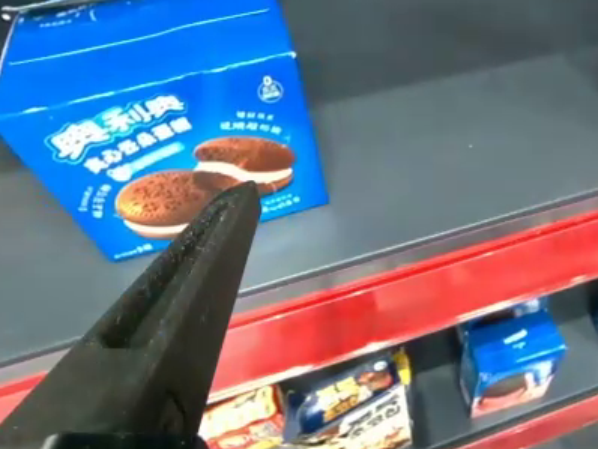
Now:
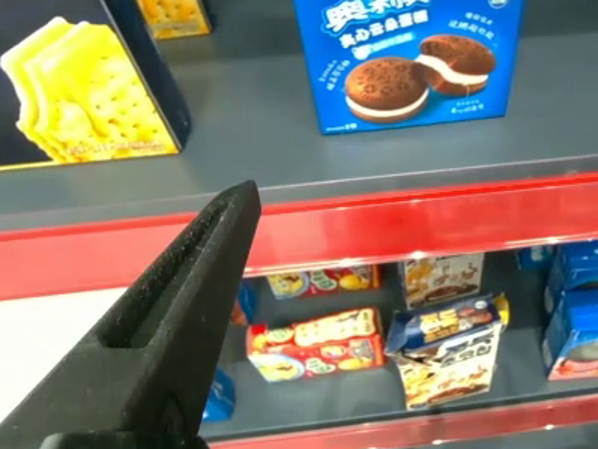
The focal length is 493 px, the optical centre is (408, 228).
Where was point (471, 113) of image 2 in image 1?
[287, 208]
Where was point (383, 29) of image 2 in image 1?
[138, 145]
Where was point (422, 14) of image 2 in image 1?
[182, 122]
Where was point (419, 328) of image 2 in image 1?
[317, 405]
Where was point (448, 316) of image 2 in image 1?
[347, 385]
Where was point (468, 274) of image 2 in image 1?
hidden
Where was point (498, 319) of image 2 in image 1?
[398, 381]
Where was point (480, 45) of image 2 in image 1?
[268, 141]
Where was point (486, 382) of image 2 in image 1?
[406, 437]
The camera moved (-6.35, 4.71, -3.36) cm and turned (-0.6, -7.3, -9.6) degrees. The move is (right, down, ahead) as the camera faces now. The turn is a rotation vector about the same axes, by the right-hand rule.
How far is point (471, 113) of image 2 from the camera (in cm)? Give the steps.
Same point in image 1: (287, 208)
Lens distortion: small
With the camera's turn undone = (287, 208) rotated by (0.6, 7.3, 9.6) degrees = (357, 189)
Shift in x = 357 − 471 = -114 px
Pixels from centre = 357 − 408 = -51 px
Depth = (focal length × move right − pixels from centre × move ahead) / shift = (493 × (-6.35) − (-51) × (-3.36)) / (-114) = (-3130.55 − 171.36) / (-114) = -3301.91 / (-114) = 29.0 cm
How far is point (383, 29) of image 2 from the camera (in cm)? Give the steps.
Same point in image 1: (138, 145)
Lens distortion: small
With the camera's turn undone = (138, 145) rotated by (0.6, 7.3, 9.6) degrees = (231, 108)
Shift in x = 231 − 383 = -152 px
Pixels from centre = 231 − 408 = -177 px
Depth = (focal length × move right − pixels from centre × move ahead) / shift = (493 × (-6.35) − (-177) × (-3.36)) / (-152) = (-3130.55 − 594.72) / (-152) = -3725.27 / (-152) = 24.5 cm
